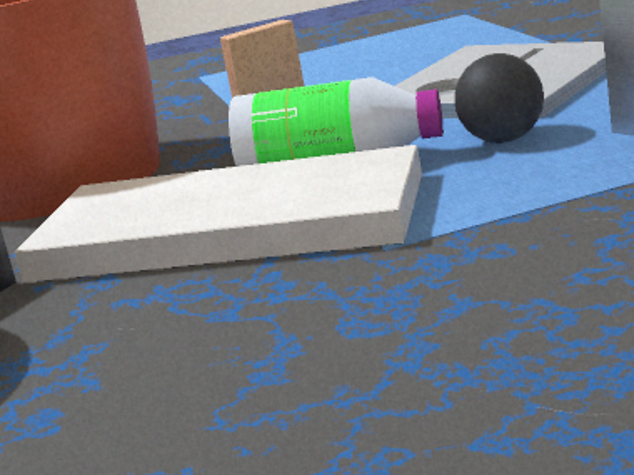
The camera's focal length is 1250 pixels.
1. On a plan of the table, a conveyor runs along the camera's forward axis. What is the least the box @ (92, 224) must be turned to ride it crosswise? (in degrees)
9 degrees
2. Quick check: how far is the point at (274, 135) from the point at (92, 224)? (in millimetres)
131 mm
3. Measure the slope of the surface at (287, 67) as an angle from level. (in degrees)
90 degrees
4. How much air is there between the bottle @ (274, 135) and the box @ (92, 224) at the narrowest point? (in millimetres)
7 mm
